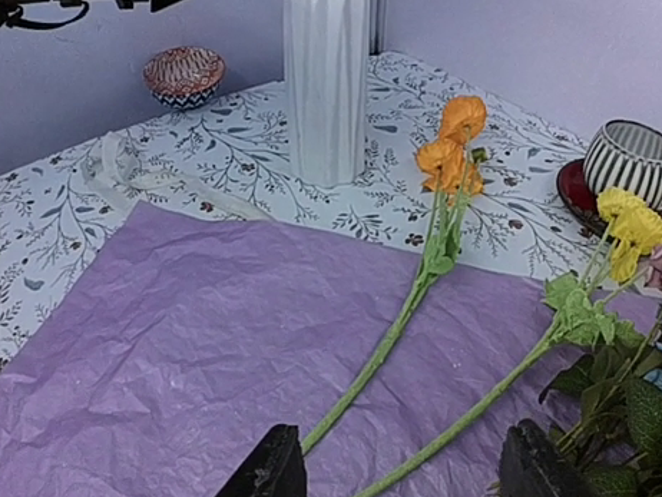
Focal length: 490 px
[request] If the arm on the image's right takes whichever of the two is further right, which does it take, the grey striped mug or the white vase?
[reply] the grey striped mug
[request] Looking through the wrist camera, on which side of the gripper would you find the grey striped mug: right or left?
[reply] right
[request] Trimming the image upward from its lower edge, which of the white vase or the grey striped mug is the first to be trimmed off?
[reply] the grey striped mug
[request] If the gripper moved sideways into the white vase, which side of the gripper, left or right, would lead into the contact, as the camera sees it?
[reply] left
